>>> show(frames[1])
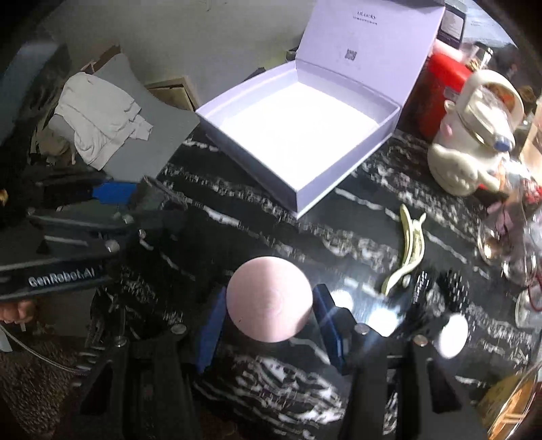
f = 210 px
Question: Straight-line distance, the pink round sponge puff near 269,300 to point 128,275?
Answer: roughly 26.4 cm

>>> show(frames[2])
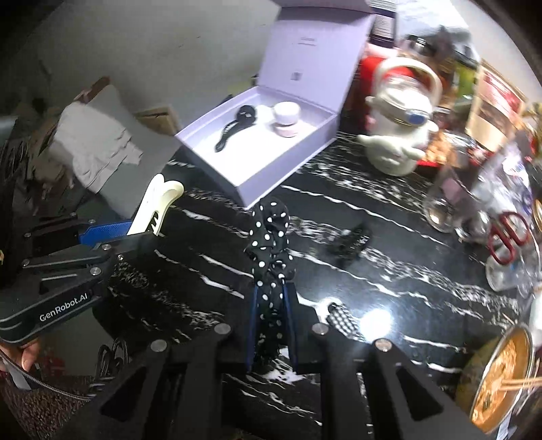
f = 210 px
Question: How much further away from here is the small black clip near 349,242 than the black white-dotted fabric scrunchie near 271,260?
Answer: roughly 13.3 cm

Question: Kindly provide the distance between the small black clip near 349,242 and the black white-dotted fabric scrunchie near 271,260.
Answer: roughly 16.7 cm

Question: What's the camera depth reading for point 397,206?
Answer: roughly 28.4 cm

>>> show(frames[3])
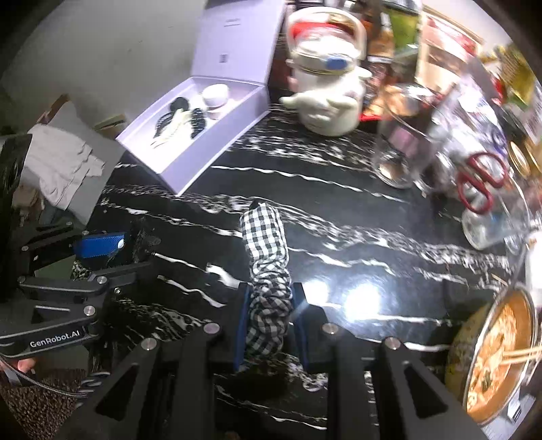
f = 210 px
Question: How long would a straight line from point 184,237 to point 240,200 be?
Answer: roughly 9.1 cm

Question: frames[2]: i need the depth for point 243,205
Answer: roughly 31.9 cm

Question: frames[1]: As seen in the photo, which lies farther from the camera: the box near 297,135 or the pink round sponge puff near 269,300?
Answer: the box

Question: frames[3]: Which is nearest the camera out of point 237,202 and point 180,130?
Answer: point 237,202

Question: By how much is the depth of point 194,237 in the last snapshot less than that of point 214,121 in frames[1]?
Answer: 4.8 cm

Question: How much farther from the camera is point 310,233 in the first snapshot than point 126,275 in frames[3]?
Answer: 12.7 cm

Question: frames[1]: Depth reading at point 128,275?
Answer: roughly 26.0 cm

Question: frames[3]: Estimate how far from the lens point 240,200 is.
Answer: roughly 27.4 cm

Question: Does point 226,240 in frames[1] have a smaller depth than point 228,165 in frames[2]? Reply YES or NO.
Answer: YES

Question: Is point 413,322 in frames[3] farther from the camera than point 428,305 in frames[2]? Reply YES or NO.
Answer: NO

